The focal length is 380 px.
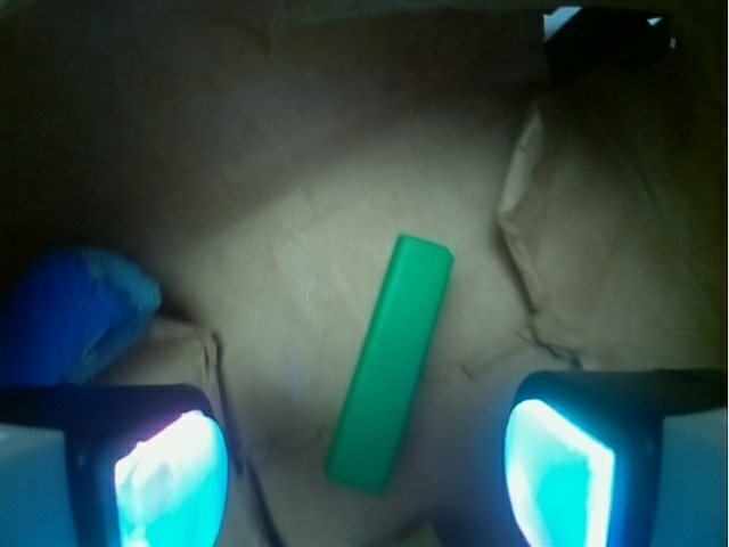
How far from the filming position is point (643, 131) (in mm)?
104

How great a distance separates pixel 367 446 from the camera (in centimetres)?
8.7

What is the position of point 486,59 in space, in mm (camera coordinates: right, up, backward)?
(43, 68, -112)

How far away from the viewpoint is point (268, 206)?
0.396 feet

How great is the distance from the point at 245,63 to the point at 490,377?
0.113 meters

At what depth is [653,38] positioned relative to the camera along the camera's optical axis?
0.090 meters

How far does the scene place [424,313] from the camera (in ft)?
0.296

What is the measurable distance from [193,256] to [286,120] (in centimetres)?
5.3

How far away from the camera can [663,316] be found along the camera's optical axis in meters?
0.107

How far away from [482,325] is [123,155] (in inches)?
4.50

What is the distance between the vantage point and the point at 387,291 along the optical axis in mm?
92

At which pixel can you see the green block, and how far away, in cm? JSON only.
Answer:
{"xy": [392, 360], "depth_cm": 9.0}

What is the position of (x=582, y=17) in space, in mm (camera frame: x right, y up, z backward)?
(67, 74, -97)

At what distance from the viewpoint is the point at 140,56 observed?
83mm

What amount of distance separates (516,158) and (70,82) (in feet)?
0.364
